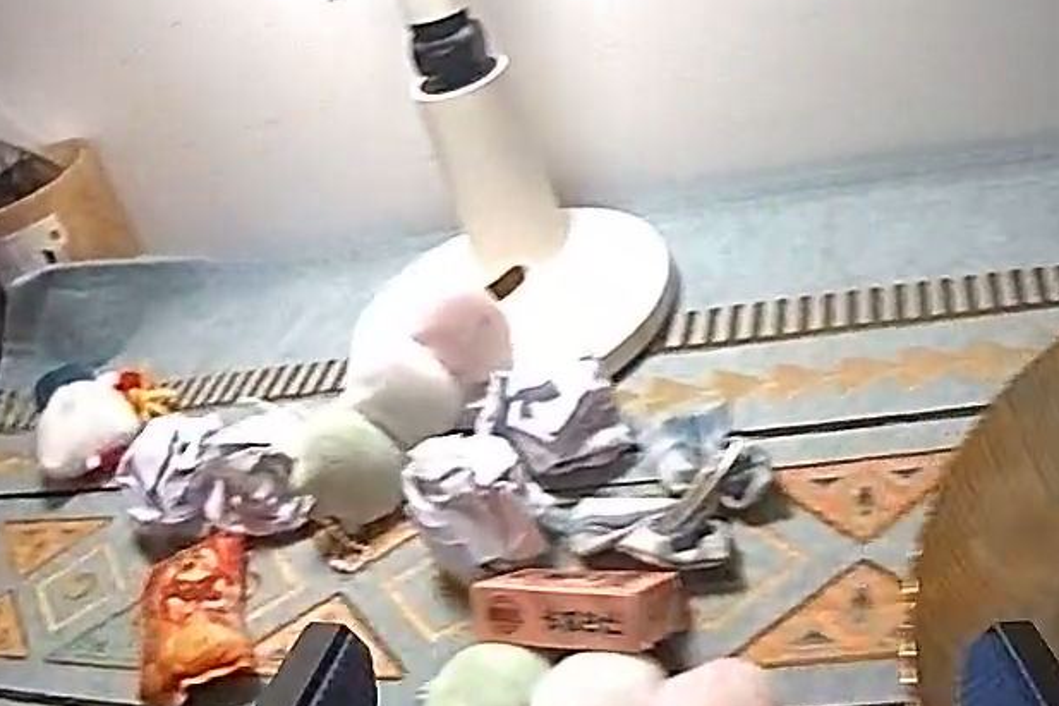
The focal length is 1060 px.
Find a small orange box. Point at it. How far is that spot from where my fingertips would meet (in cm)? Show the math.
Where the fingertips would meet: at (668, 658), depth: about 12.9 cm
Small orange box: at (577, 610), depth: about 30.4 cm
Ahead = object depth - fingertip depth = 30.4 - 12.9 = 17.5 cm
Right of the fingertips: about -2.5 cm
Down from the fingertips: about 3.5 cm
Straight-line distance = sqrt(ahead^2 + right^2 + down^2) = sqrt(17.5^2 + (-2.5)^2 + 3.5^2) = 18.0 cm
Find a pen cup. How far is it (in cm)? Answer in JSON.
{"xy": [50, 205], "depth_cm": 52.1}
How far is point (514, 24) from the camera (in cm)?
49.8
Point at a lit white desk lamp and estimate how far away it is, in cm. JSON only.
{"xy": [514, 213], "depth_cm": 48.3}
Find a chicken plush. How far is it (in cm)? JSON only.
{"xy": [79, 428], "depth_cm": 46.6}
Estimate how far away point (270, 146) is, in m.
0.558
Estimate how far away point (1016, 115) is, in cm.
49.0
